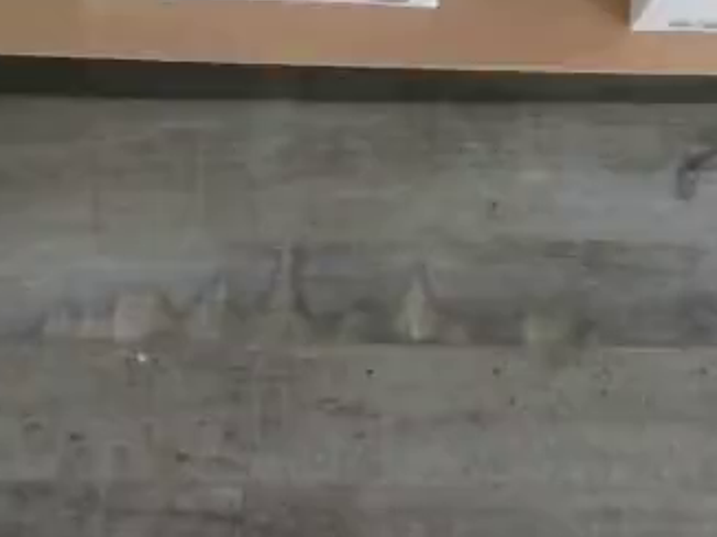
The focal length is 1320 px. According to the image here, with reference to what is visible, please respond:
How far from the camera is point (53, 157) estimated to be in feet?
1.726

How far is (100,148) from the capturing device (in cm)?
52.6

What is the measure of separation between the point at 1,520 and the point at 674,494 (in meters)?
0.259

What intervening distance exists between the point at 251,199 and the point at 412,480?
12.6 centimetres

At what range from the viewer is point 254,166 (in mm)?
523

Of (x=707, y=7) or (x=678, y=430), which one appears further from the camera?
(x=678, y=430)

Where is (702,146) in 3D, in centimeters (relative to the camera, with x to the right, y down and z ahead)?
(13.4, -4.8, 51.5)

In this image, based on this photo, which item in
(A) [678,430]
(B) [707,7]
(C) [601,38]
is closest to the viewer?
(B) [707,7]

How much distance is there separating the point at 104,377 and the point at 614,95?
227 mm

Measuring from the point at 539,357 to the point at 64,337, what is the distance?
0.185m

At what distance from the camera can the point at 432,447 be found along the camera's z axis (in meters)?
0.508

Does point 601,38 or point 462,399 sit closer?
point 601,38

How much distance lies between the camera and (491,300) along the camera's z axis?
51.3 centimetres

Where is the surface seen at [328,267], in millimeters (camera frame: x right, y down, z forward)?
(-12, 0, 517)

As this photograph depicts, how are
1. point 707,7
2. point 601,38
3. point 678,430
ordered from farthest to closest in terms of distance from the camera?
point 678,430
point 601,38
point 707,7

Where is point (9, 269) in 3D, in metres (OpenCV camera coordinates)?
(-0.136, 0.001, 0.523)

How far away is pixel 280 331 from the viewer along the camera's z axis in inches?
20.31

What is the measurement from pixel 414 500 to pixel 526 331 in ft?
0.258

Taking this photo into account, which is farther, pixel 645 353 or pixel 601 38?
pixel 645 353

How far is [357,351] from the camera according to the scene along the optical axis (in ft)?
1.685

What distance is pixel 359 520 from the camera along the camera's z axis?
0.507 meters

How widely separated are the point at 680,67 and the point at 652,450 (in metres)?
0.149

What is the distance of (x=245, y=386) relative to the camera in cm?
51.4
